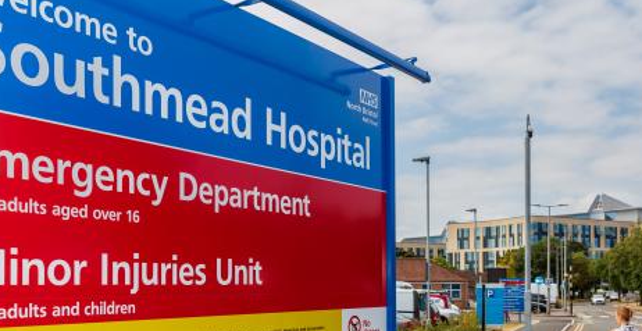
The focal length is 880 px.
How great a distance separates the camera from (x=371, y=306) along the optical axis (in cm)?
655

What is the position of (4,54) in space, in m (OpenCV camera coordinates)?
(-1.31, -0.46, 3.73)

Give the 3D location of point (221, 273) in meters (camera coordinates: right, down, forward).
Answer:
(-0.54, 0.59, 4.90)

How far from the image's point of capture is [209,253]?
4.82 meters

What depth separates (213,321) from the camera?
4812 mm

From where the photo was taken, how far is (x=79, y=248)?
4032mm

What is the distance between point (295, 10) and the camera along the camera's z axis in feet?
18.1

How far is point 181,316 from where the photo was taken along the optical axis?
15.0 feet

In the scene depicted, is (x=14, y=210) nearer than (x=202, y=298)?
Yes

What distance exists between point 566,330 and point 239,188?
38770mm

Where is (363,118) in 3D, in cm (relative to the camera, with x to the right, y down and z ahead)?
(32, -35, 656)

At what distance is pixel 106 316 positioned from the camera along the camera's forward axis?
4144 millimetres

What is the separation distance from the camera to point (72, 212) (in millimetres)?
4011

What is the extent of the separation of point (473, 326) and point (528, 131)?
857cm

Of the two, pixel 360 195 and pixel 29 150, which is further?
pixel 360 195

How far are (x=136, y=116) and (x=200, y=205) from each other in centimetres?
65

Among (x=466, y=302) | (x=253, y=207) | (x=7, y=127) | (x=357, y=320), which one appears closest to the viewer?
(x=7, y=127)

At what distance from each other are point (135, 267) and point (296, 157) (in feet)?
5.29

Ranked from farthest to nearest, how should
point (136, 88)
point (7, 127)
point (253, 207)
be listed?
point (253, 207) → point (136, 88) → point (7, 127)

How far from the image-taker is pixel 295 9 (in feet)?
18.1

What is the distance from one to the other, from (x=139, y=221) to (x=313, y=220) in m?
1.67

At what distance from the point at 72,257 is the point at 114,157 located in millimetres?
524

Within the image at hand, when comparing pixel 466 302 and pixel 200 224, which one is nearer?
pixel 200 224
